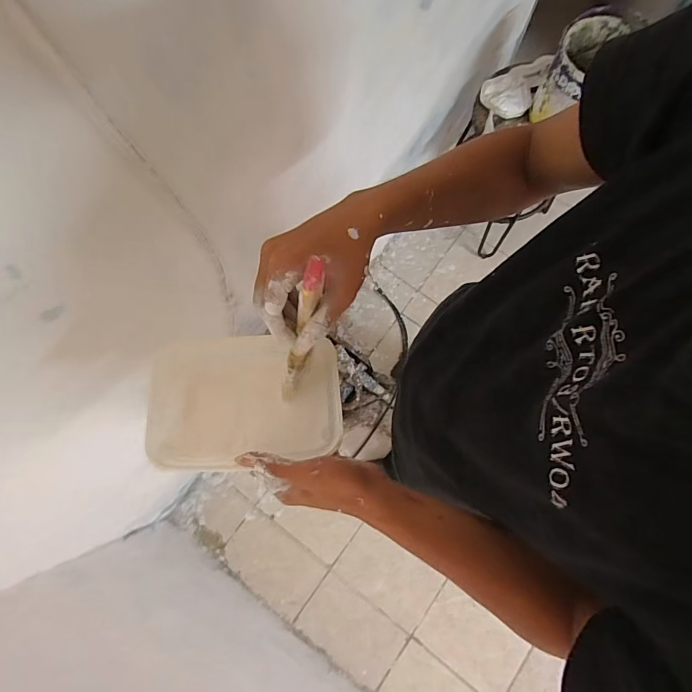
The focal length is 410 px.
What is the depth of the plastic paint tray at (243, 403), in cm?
39.7
